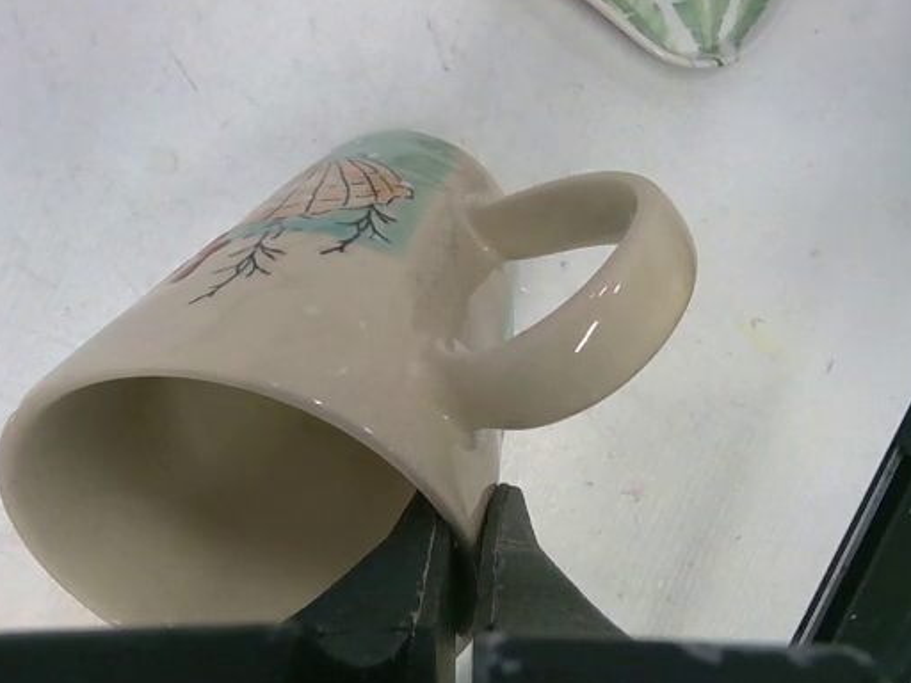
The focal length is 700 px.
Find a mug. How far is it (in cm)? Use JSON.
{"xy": [219, 454], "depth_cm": 16.4}
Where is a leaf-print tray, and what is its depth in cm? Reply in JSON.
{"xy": [693, 25], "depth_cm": 30.6}
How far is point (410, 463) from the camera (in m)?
0.11
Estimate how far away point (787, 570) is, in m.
0.37
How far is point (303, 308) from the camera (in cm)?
11.8
